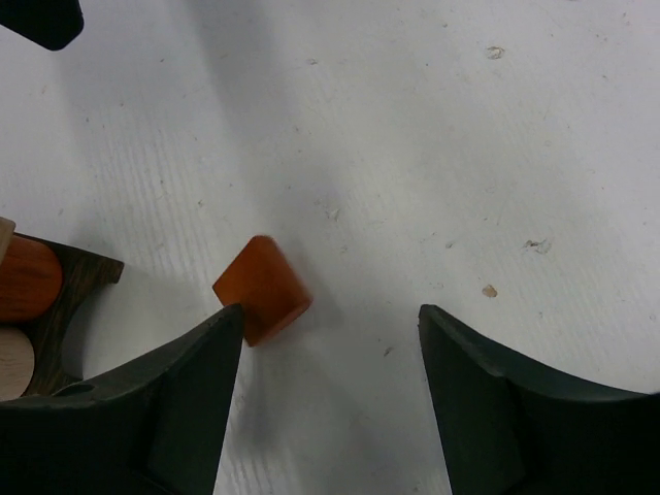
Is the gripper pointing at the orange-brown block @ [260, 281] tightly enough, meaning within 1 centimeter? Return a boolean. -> False
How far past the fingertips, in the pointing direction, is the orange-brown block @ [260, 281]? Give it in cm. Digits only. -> 0.6
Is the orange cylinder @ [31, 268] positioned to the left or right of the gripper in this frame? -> left
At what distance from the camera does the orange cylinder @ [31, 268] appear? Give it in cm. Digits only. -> 12.7
